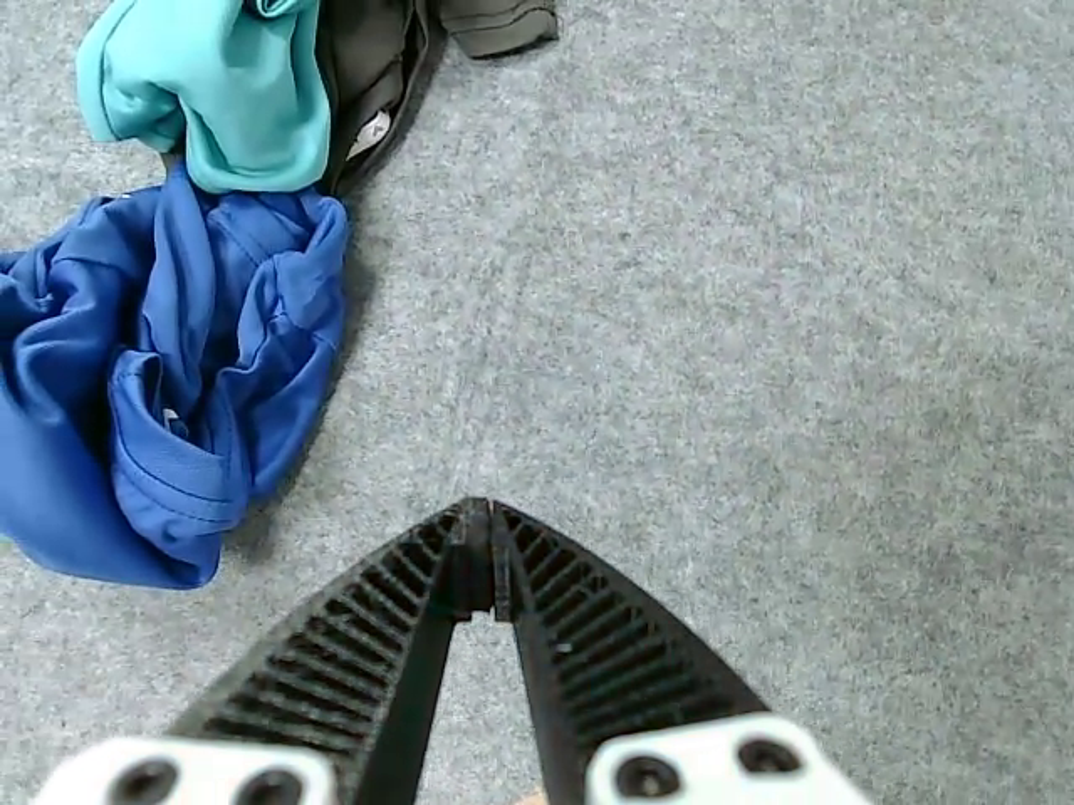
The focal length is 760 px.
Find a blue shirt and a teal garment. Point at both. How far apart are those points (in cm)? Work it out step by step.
Blue shirt: pixel (173, 326), depth ≈ 27.4 cm
Teal garment: pixel (222, 71), depth ≈ 25.6 cm
Offset in the image plane ≈ 8.7 cm
Depth offset = 27.4 − 25.6 = 1.8 cm
Total distance = √(offset in the image plane² + depth offset²) = √(8.7² + 1.8²) = 8.9 cm
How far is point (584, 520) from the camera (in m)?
0.31
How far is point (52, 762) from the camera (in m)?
0.32
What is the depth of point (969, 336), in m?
0.30
